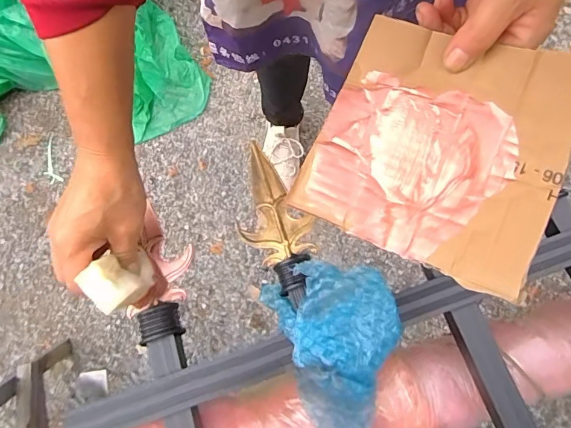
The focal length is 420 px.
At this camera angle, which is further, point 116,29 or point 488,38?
point 116,29

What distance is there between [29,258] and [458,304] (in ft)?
3.284

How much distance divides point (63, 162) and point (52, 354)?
0.468 metres

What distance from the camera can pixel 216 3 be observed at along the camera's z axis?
48.8 centimetres

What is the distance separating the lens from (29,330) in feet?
3.329

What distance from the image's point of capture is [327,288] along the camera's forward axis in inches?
14.79

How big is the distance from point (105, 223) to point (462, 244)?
27.0 cm

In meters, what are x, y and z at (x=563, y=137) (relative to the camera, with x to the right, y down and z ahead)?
(0.166, -0.046, 0.242)

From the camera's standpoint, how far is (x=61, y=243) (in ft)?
1.136

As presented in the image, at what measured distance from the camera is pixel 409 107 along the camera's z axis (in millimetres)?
288

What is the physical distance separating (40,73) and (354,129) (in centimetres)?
111.3

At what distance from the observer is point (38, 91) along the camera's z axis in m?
1.147

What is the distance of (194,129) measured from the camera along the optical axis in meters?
1.122

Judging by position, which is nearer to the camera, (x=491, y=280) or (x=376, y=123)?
(x=491, y=280)

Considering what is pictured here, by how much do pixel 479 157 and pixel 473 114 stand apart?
3.0 cm

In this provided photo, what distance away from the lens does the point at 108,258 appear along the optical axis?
36.3 cm

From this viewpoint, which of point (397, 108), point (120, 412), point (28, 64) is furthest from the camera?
point (28, 64)

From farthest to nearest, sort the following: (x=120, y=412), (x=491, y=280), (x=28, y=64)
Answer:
(x=28, y=64)
(x=120, y=412)
(x=491, y=280)

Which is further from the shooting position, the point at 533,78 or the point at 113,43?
the point at 113,43

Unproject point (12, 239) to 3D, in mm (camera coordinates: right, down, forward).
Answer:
(-660, 58, 1051)

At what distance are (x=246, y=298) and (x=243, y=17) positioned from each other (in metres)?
0.667

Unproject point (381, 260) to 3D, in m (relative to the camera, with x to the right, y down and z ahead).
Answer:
(0.233, 0.107, 1.015)

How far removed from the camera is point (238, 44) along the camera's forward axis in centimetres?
56.3
